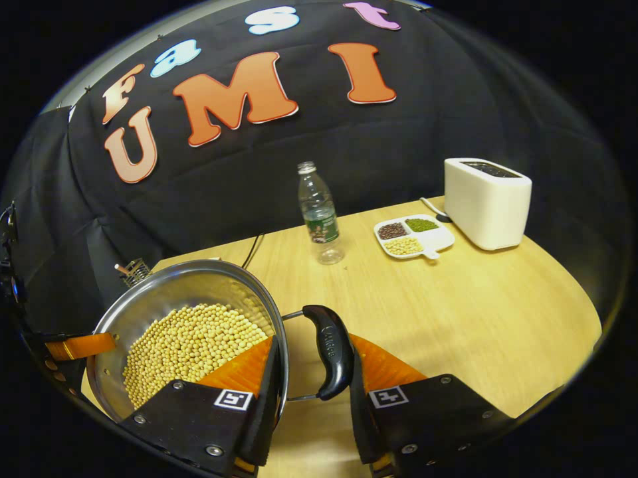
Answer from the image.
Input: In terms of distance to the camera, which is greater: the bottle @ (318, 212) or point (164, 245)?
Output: Point (164, 245).
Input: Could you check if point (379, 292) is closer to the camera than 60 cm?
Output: Yes.
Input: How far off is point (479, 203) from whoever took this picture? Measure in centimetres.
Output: 29.5 cm.
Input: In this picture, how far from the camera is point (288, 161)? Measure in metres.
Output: 0.591 m.
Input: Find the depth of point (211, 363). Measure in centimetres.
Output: 14.9 cm.
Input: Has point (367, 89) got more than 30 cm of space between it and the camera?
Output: Yes.
